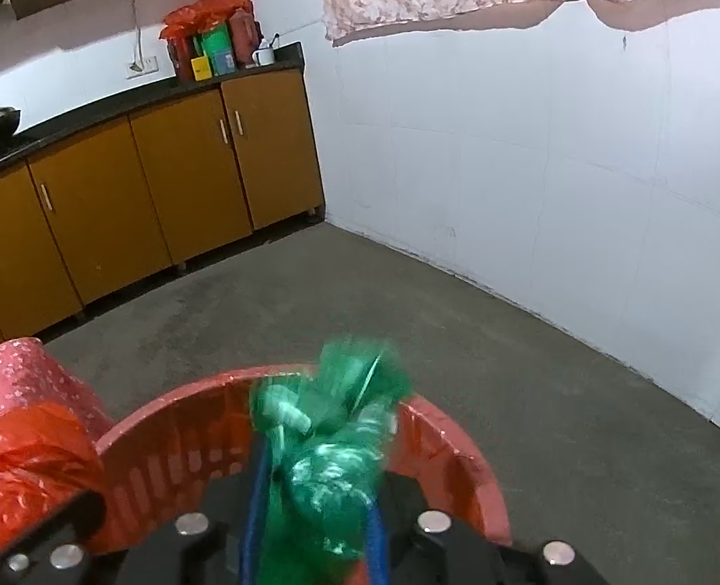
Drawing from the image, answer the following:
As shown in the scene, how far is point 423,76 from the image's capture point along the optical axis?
114.1cm

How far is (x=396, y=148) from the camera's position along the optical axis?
1.39 metres

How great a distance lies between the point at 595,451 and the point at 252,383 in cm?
77.5

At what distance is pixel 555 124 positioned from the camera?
2.866 feet

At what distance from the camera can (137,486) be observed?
0.829 ft

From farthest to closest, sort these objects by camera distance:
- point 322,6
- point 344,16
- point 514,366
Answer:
point 322,6 > point 344,16 > point 514,366

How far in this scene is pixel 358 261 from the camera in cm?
158.9

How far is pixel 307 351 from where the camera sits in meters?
1.14

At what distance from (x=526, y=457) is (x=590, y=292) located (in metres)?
0.48

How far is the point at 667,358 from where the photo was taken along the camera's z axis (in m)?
0.81

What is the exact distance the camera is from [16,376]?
0.33m

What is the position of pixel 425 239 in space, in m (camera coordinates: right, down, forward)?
(0.232, -0.190, 1.462)

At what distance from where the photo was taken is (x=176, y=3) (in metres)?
1.60

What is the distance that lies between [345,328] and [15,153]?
132.8cm

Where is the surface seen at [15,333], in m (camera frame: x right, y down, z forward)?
(-1.353, 0.119, 1.233)

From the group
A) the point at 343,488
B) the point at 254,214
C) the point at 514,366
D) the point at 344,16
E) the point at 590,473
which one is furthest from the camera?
the point at 254,214

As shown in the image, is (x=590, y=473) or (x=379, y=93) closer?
(x=590, y=473)

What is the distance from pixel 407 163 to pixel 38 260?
139.6cm

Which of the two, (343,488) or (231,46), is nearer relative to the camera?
(343,488)

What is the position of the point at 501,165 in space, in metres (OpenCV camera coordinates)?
(0.391, -0.353, 1.062)

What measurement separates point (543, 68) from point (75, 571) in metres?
1.09

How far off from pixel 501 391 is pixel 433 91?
863 millimetres

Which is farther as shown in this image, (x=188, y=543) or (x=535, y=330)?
(x=535, y=330)
